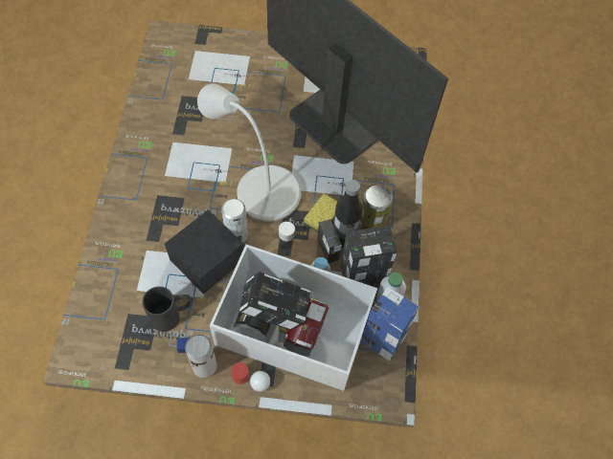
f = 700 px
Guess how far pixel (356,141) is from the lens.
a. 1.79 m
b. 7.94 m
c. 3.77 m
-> a.
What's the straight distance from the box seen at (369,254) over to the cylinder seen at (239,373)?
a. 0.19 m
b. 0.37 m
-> b.
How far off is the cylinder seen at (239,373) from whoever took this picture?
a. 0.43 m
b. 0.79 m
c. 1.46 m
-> c.
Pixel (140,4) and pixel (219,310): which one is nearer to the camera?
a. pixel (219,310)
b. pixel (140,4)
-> a.
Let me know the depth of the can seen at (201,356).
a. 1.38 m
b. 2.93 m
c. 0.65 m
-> a.
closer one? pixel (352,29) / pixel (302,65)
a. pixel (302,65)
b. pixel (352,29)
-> b.
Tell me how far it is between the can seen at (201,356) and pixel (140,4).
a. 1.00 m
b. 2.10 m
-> b.
